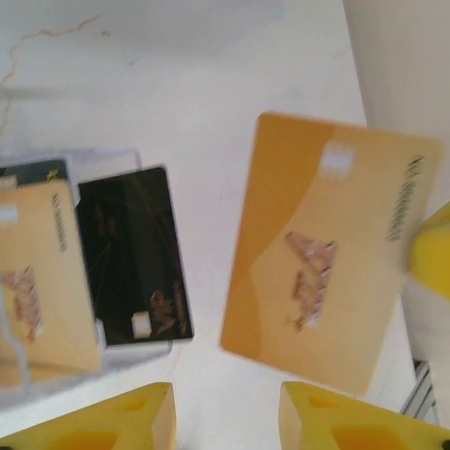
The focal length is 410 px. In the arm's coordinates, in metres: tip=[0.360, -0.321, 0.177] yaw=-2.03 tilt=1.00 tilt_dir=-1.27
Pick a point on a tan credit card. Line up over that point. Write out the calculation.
Tan credit card: at (336, 198)
Going straight down, the gripper lands at: (11, 365)
Error right in the picture ≈ 0.039 m
Error up in the picture ≈ 0.054 m
Picture right, in the arm's axes = (cos(yaw), sin(yaw)) = (cos(-2.03), sin(-2.03)) = (-0.443, -0.896)
Picture up, in the arm's axes = (-sin(yaw), cos(yaw)) = (0.896, -0.443)
Move = error right × picture right + error up × picture up = 0.039 × (-0.443, -0.896) + 0.054 × (0.896, -0.443) = (0.031, -0.059) m
Target = tip + move = (0.360, -0.321) + (0.031, -0.059) = (0.391, -0.380) m
Length of the move = √(0.031² + (-0.059)²) = 0.067 m
Lined up to begin with (within 0.02 m)? 0.067 ≥ 0.02, so no
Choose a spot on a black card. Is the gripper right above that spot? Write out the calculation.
Black card: at (123, 210)
Going straight down, the gripper lands at: (11, 365)
Error right in the picture ≈ 0.039 m
Error up in the picture ≈ 0.072 m
Picture right, in the arm's axes = (cos(yaw), sin(yaw)) = (cos(-2.03), sin(-2.03)) = (-0.443, -0.896)
Picture up, in the arm's axes = (-sin(yaw), cos(yaw)) = (0.896, -0.443)
Move = error right × picture right + error up × picture up = 0.039 × (-0.443, -0.896) + 0.072 × (0.896, -0.443) = (0.047, -0.067) m
Target = tip + move = (0.360, -0.321) + (0.047, -0.067) = (0.407, -0.388) m
Length of the move = √(0.047² + (-0.067)²) = 0.082 m
Lined up (within 0.02 m)? 0.082 ≥ 0.02, so no
